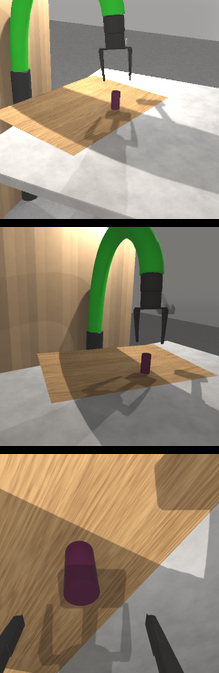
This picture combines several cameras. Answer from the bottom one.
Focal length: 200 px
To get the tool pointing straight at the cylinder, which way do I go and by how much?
0.2 inches to the left, 0.4 inches up.
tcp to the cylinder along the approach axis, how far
Approximately 1.5 inches.
